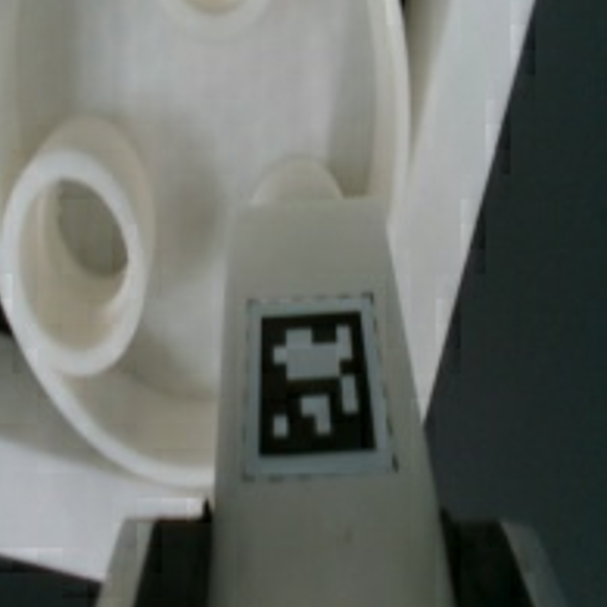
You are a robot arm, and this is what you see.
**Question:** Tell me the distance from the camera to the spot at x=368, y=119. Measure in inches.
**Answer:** 5.6 inches

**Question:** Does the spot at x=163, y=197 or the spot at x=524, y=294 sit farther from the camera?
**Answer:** the spot at x=524, y=294

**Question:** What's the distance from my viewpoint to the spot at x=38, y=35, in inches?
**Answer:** 5.0 inches

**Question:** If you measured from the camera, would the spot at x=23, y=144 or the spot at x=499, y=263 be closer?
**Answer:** the spot at x=23, y=144

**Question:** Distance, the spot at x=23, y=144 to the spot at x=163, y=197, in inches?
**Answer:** 1.4 inches

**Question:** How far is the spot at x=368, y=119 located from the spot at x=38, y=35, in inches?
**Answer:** 3.5 inches

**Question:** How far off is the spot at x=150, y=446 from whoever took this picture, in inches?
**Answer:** 5.6 inches

